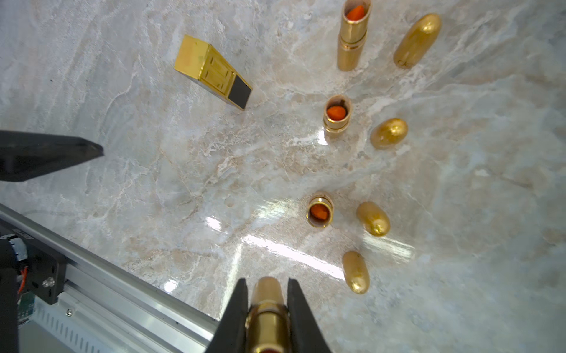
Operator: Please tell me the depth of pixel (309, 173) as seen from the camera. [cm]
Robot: 18.5 centimeters
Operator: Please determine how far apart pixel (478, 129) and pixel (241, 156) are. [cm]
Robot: 19.6 centimeters
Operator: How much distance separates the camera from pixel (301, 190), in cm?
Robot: 18.8 centimeters
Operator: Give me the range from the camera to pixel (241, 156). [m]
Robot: 0.204 meters
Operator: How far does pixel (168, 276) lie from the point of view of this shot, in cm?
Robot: 23.5 centimeters
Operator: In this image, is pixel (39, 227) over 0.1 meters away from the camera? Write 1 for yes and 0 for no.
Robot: 1
